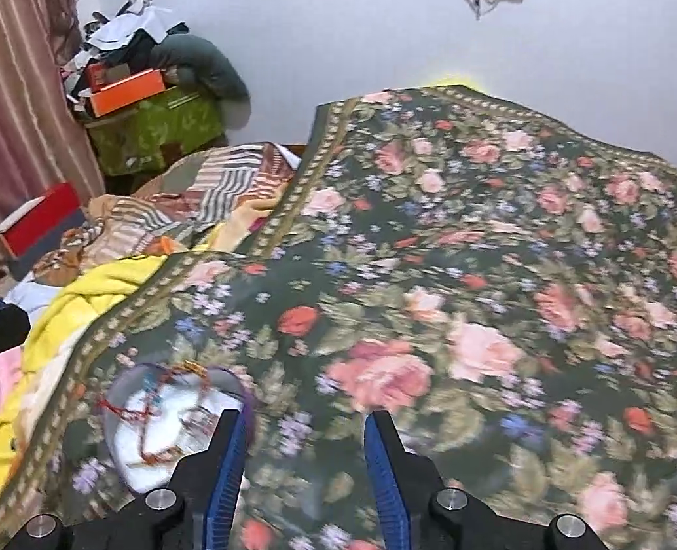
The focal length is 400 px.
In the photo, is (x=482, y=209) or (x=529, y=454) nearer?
(x=529, y=454)

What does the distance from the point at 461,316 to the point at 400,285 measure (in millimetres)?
53

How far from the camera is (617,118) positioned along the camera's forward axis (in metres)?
1.07

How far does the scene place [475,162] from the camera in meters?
0.62

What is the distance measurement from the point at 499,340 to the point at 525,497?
116mm

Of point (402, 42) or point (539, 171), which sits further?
point (402, 42)

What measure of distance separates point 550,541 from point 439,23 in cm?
145.6

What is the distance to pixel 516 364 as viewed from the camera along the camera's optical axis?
0.827 ft

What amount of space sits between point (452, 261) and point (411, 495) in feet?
1.07

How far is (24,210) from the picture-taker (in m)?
0.88

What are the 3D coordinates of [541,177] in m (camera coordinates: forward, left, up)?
(0.570, -0.321, 0.160)

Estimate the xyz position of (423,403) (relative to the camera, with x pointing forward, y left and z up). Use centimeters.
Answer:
(23.1, -5.2, -7.6)

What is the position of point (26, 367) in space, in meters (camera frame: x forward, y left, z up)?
(0.401, 0.404, -0.110)

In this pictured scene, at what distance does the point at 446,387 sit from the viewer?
0.24 meters

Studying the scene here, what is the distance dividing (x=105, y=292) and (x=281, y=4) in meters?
1.36

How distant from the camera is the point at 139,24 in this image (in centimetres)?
119.0

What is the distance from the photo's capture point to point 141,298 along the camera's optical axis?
0.37 meters

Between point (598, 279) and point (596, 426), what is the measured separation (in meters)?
0.32

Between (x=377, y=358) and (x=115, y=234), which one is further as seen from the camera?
(x=115, y=234)

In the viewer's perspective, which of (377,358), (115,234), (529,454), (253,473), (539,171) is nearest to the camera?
(529,454)

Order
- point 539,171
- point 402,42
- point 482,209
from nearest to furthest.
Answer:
point 482,209 < point 539,171 < point 402,42

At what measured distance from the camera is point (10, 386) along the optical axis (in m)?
0.43

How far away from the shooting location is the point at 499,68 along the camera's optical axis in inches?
46.11
